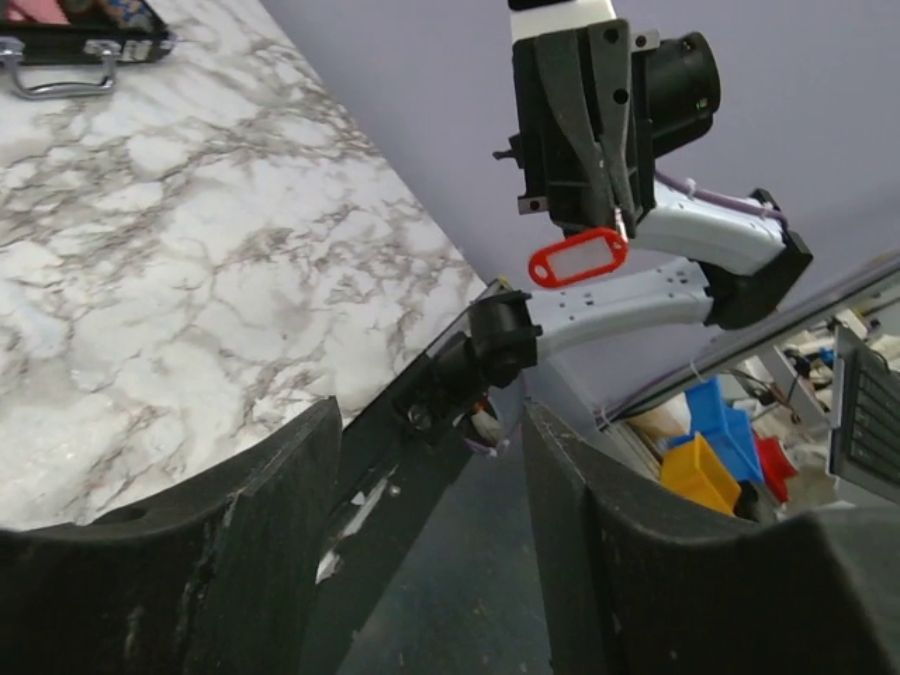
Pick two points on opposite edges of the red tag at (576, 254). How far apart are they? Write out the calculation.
Physical span ≈ 2.0 cm
Edge pixels: (570, 238), (586, 279)
Apparent span = √((586 - 570)² + (279 - 238)²) = 44 px
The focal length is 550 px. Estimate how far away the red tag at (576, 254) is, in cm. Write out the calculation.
Depth = focal length × physical span / apparent span = 550 × 2.0 / 44 = 25.0 cm
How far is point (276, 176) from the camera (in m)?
0.668
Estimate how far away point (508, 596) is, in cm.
58.5
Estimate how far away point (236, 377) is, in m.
0.489
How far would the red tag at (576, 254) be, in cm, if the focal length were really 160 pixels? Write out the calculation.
Depth = focal length × physical span / apparent span = 160 × 2.0 / 44 = 7.3 cm
